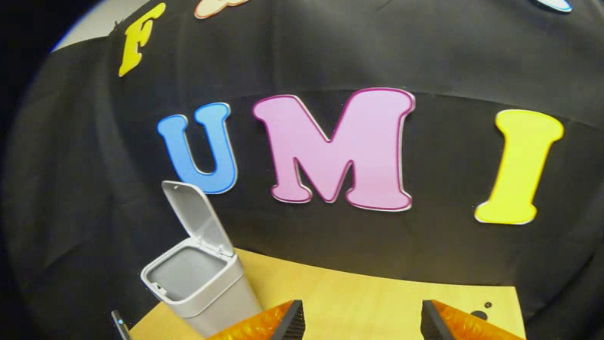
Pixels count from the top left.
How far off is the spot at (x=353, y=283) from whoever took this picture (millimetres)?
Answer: 658mm
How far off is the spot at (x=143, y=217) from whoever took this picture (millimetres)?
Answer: 805mm
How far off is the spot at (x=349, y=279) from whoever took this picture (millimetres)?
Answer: 680mm
